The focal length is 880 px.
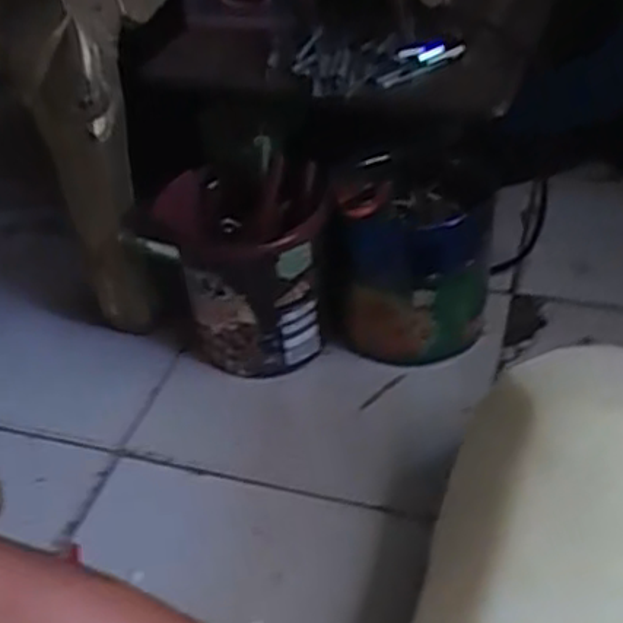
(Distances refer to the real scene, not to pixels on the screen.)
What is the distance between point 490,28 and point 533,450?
16.14 inches

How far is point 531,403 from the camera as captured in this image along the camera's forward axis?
0.572 m

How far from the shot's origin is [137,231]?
0.802 m

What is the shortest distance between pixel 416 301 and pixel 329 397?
11.9cm

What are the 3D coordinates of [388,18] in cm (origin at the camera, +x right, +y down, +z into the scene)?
(6.8, -25.8, 77.2)

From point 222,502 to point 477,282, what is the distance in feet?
0.959

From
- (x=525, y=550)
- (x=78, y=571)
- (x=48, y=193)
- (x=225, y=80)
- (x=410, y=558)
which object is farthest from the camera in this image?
(x=48, y=193)

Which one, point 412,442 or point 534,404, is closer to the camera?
point 534,404

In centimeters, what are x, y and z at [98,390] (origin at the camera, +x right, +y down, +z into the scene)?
(-20.0, 7.4, 81.3)

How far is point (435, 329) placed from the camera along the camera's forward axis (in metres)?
0.801

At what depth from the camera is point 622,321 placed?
2.830 feet

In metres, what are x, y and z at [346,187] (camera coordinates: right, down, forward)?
(0.034, -0.122, 0.860)

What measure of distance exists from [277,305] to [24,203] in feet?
1.345

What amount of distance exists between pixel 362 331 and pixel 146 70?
0.307 m

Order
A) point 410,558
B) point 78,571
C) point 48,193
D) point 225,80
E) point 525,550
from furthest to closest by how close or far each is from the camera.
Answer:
point 48,193, point 225,80, point 410,558, point 525,550, point 78,571

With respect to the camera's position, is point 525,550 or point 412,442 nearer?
point 525,550

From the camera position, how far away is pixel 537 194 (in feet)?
3.343

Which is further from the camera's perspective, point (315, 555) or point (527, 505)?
point (315, 555)

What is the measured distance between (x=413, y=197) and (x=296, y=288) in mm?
141

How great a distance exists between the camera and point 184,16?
804 mm

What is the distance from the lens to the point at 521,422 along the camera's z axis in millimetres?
567

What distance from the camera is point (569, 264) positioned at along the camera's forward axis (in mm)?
911

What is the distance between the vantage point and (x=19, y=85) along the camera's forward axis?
68.6 centimetres
